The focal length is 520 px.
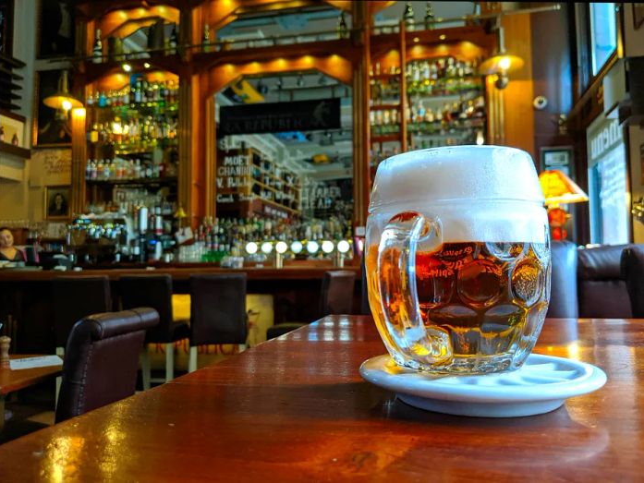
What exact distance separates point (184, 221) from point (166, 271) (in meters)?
2.66

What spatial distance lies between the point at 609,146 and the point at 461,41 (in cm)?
200

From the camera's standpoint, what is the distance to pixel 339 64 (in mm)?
6184

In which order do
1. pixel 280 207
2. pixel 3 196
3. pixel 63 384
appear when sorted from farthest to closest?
pixel 280 207 > pixel 3 196 > pixel 63 384

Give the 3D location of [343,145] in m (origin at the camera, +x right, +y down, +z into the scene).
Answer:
(0.51, -2.32, 12.52)

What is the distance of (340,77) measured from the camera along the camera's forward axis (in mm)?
6184

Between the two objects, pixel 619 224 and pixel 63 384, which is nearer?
pixel 63 384

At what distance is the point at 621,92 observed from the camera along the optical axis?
447 centimetres

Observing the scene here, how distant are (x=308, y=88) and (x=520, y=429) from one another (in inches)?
359

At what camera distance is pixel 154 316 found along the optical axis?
7.08 ft

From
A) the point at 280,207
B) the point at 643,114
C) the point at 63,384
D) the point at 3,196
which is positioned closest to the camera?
the point at 63,384

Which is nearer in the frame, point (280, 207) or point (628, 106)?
point (628, 106)

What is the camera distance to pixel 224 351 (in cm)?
385

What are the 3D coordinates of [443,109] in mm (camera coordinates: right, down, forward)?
(1435, -1555, 6095)

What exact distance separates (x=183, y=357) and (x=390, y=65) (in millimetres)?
4229

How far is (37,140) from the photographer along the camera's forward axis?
7414 mm

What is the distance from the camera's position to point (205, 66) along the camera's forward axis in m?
6.46

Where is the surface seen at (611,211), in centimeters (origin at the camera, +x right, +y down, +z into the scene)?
(337, -36, 604)

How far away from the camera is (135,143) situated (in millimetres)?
6701

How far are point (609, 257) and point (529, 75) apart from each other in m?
4.62

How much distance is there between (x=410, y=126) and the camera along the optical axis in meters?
6.09

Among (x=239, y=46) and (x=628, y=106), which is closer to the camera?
(x=628, y=106)

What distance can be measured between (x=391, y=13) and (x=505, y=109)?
2.58 m
